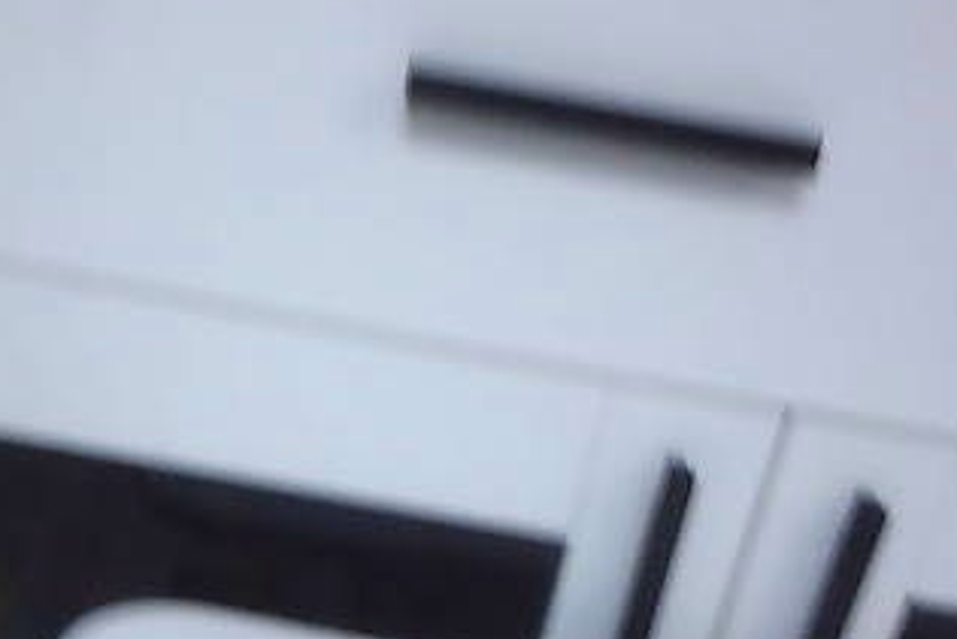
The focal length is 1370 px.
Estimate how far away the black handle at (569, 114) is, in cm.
48.5
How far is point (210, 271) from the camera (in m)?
0.535
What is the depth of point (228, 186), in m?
0.521
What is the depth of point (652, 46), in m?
0.493
